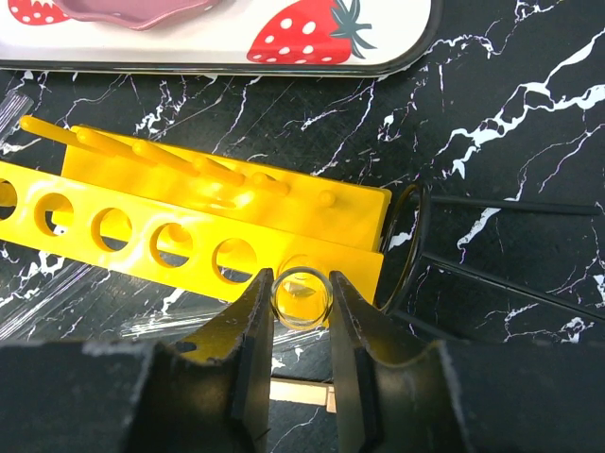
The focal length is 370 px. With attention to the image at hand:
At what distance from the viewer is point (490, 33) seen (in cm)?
24.5

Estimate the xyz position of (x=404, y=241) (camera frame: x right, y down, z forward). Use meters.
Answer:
(0.067, 0.007, 0.252)

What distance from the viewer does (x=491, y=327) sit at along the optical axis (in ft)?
0.809

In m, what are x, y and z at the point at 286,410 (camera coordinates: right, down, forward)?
(-0.014, 0.128, 0.263)

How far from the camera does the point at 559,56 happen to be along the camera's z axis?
241mm

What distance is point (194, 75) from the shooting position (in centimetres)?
26.8

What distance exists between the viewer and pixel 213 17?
0.856ft

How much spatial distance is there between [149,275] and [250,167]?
0.327ft

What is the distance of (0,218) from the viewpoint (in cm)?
28.7

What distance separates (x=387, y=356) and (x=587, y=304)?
9.58 inches

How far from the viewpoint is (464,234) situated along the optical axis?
0.814 ft

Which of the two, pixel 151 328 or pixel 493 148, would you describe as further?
pixel 151 328

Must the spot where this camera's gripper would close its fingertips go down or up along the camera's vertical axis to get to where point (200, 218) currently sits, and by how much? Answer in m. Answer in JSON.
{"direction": "up", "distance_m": 0.025}

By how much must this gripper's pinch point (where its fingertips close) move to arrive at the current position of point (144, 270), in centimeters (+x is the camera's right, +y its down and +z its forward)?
(-7.6, 0.0, 2.9)

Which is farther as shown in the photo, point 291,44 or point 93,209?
point 291,44

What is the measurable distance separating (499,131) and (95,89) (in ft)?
0.961

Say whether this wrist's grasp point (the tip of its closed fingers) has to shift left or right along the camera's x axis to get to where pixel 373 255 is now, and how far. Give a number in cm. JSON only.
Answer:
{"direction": "right", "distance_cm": 3.2}

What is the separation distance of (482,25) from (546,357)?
278mm

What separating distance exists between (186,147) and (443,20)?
0.200m

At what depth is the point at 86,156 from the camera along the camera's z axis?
263 millimetres

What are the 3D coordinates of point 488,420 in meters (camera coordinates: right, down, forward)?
(0.015, 0.015, 0.030)

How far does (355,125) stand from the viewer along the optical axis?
0.840 ft

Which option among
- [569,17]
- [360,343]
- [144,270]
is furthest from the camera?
[569,17]

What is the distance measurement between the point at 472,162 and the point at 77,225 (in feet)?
0.780

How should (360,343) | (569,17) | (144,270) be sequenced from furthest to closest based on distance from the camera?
(569,17)
(144,270)
(360,343)

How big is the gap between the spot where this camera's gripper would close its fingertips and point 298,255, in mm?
21

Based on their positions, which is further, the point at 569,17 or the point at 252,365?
the point at 569,17
